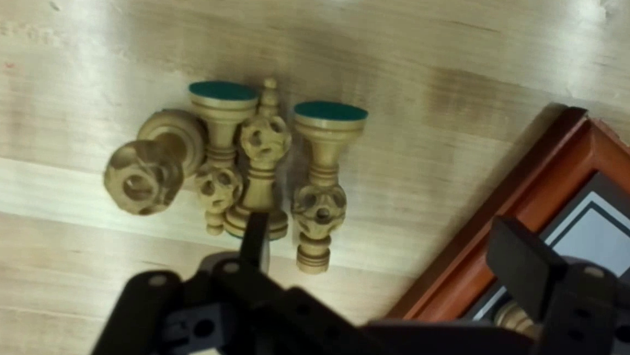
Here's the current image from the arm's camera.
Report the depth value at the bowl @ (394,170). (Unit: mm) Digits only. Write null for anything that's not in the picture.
null
